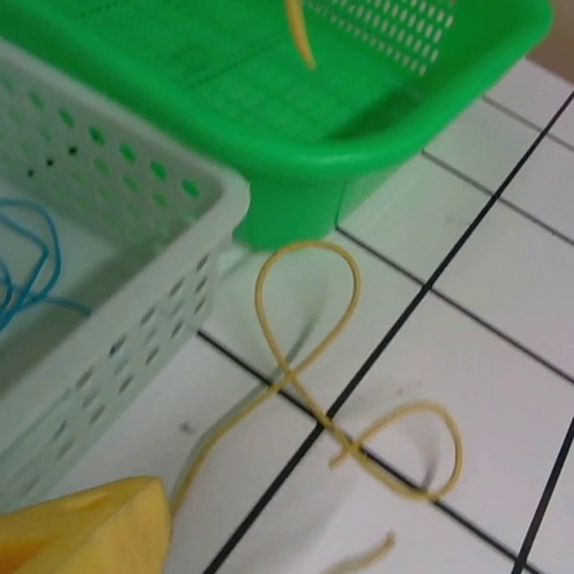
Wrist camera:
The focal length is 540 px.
Input: To get the white basket at (37, 128) out of the picture by the shortest sideways route, do I slide it left or right?
[A] left
[B] right
Output: [A]
Input: Is it true that the part of the green basket at (199, 56) is anywhere but the right half of the image?
[A] no
[B] yes
Output: [B]
Input: Which way should a virtual pan shift the view, left or right, so that the green basket at (199, 56) drifts toward the edge?
[A] right
[B] left
Output: [A]
